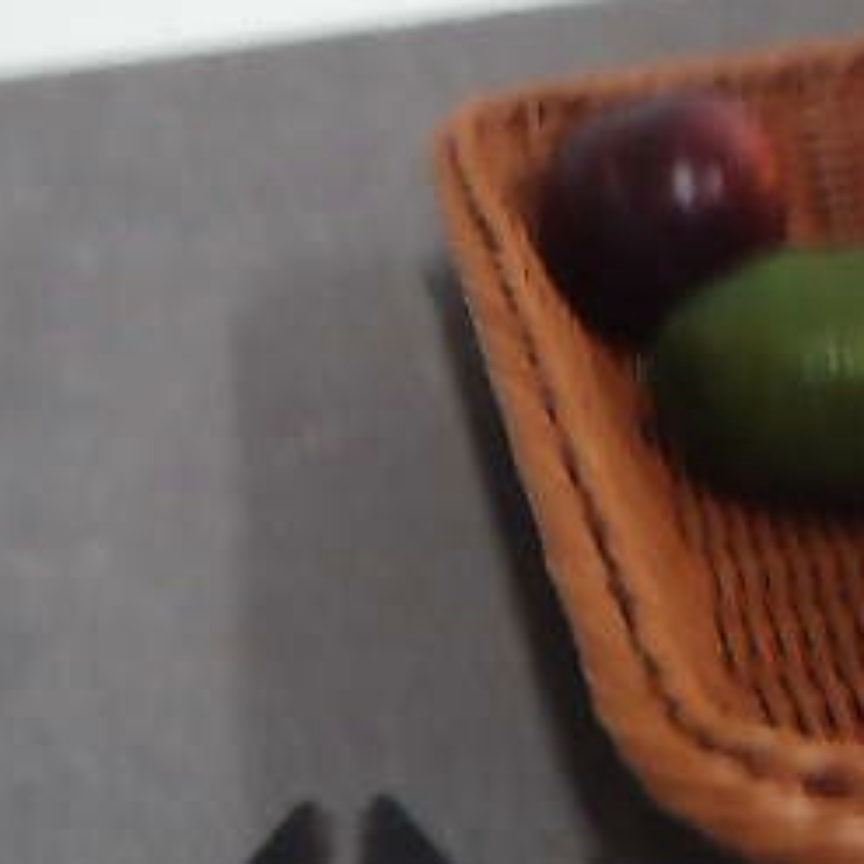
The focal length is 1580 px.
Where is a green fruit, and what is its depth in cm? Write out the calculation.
Location: (823, 376)
Opposite edges: (860, 250), (860, 501)
Span in pixels = 501 - 250 = 251 px
True span ≈ 5.2 cm
Depth = focal length * true span / span in pixels = 1580 * 5.2 / 251 = 32.7 cm
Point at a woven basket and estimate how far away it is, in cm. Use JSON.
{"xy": [823, 690], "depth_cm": 29.3}
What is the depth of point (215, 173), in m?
0.582
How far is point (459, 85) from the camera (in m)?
0.633
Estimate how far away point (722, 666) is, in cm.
29.9
